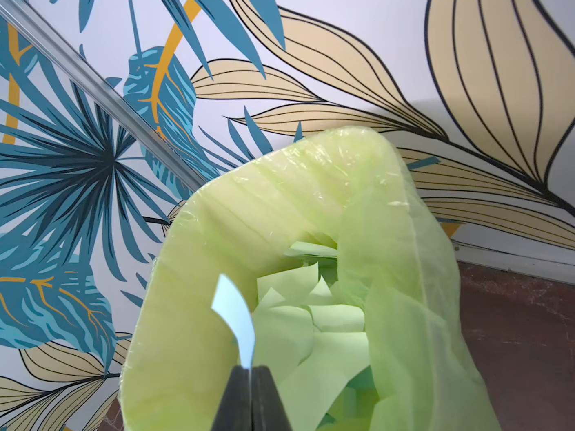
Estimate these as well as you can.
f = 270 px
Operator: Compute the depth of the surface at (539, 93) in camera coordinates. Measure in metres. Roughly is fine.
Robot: Somewhere near 0.23 metres.
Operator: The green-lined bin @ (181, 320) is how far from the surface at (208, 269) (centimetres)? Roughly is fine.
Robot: About 6 centimetres, straight-line.
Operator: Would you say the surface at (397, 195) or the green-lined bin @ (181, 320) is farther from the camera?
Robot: That's the green-lined bin @ (181, 320).
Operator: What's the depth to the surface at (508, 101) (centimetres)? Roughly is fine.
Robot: I'd estimate 24 centimetres.
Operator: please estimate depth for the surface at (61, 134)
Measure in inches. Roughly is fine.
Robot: Depth: 18 inches.
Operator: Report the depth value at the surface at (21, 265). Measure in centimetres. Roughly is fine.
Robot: It's 43 centimetres away.
